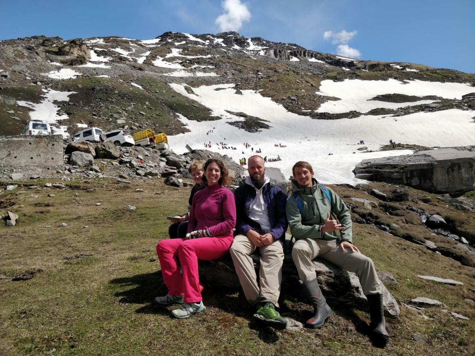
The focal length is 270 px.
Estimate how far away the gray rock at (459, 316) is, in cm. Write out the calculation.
Endpoints: (450, 313), (469, 319)
Real span ≈ 35.3 cm
Span in the image = √((469 - 450)² + (319 - 313)²) = 20 px
Depth = focal length × real span / span in the image = 270 × 35.3 / 20 = 476.6 cm
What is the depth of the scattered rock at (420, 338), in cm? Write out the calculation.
Endpoints: (411, 335), (427, 341)
Real span ≈ 25.5 cm
Span in the image = √((427 - 411)² + (341 - 335)²) = 17 px
Depth = focal length × real span / span in the image = 270 × 25.5 / 17 = 405.0 cm
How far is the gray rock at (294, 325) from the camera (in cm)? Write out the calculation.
Endpoints: (285, 327), (303, 327)
Real span ≈ 26.8 cm
Span in the image = 303 - 285 = 18 px
Depth = focal length × real span / span in the image = 270 × 26.8 / 18 = 402.0 cm
